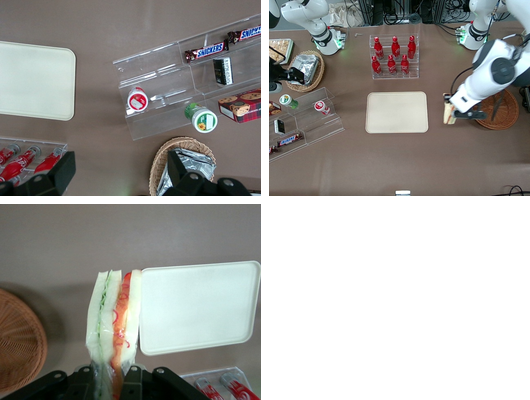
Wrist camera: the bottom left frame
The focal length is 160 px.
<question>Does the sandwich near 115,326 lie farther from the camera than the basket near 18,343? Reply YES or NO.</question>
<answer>NO</answer>
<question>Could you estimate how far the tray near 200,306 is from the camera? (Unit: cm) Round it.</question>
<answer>roughly 49 centimeters</answer>
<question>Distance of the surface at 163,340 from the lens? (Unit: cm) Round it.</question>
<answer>roughly 50 centimeters</answer>
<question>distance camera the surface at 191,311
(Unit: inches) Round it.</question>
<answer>roughly 19 inches</answer>
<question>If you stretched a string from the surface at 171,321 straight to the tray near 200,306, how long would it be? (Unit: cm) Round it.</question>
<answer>roughly 10 centimeters</answer>
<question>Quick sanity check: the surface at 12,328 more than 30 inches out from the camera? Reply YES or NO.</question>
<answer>NO</answer>
